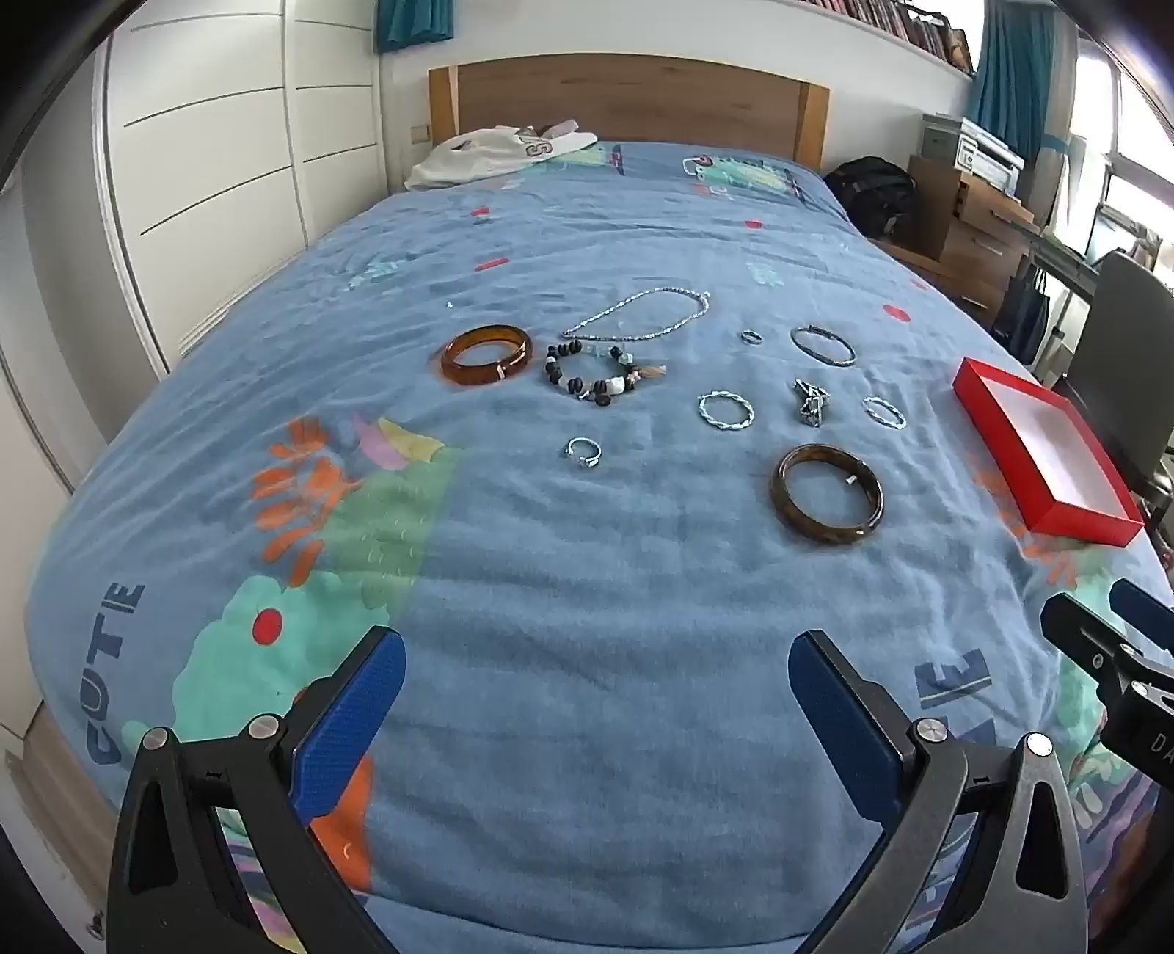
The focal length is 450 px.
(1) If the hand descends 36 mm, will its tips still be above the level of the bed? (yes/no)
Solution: yes
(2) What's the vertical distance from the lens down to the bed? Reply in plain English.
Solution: The lens's height over the bed is 195 mm.
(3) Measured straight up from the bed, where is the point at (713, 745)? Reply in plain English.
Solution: Measured up from the bed, the point at (713, 745) is at 0 mm.
